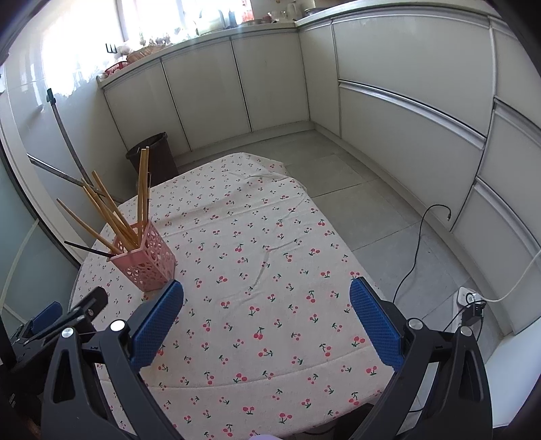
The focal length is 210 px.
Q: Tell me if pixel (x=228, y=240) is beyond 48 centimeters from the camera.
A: No.
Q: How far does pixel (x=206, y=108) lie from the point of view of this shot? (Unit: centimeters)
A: 105.0 centimeters.
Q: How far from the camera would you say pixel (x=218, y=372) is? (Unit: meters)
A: 0.211 meters.
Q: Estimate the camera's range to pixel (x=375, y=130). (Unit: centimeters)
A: 69.3 centimeters.
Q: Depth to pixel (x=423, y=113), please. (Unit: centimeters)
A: 42.1 centimeters.
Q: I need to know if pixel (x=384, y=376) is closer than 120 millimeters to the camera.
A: No.
